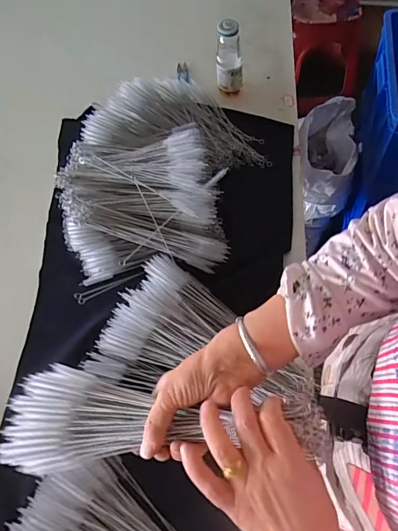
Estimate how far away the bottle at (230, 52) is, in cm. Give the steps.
Edge pixels: (229, 19), (229, 95)
Physical size ≈ 17.1 cm
Size in pixels = 95 - 19 = 76 px
Focal length ≈ 410 px
Distance from the camera = focal length * physical size / size in pixels = 410 * 17.1 / 76 = 92.3 cm
